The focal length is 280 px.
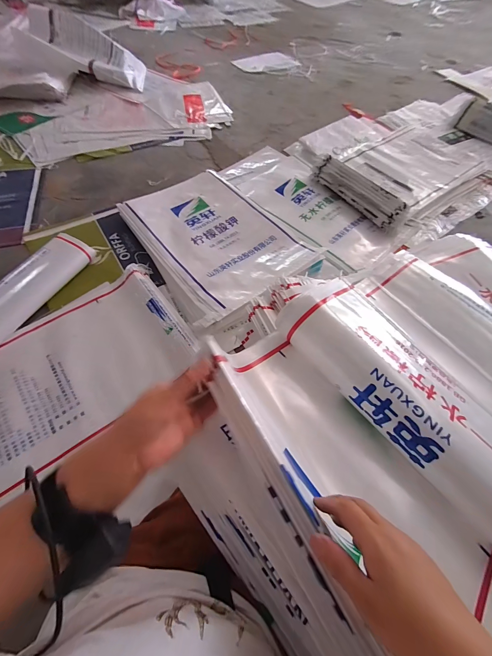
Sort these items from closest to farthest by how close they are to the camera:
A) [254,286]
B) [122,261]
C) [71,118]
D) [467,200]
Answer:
[254,286] → [122,261] → [467,200] → [71,118]

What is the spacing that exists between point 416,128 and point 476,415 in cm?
207.3

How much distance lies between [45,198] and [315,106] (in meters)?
1.948

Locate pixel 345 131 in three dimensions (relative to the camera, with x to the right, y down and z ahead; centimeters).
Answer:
(60.5, -119.1, 169.8)

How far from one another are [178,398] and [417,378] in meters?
0.419

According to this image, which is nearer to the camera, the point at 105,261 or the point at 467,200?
the point at 105,261

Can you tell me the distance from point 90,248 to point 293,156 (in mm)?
1226

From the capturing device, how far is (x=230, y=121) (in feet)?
5.881

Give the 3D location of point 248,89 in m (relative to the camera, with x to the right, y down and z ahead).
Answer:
(0.020, -1.749, 2.054)

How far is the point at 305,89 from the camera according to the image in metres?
2.160

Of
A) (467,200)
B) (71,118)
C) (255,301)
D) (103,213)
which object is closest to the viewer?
(255,301)

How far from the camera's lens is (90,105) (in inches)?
70.42

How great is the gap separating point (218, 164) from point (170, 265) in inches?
33.16

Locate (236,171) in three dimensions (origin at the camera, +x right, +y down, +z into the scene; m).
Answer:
(-0.055, -0.858, 1.531)

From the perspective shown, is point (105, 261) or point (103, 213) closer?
point (105, 261)

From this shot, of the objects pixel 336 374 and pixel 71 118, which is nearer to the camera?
pixel 336 374

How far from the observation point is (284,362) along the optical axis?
22.10 inches

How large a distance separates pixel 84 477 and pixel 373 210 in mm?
1478

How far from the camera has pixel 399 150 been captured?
1.638 meters

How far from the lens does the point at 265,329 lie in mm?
707

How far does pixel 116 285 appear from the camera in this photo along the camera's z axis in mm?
1065

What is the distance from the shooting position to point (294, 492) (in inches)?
12.49

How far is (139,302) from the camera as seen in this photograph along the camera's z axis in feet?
3.221
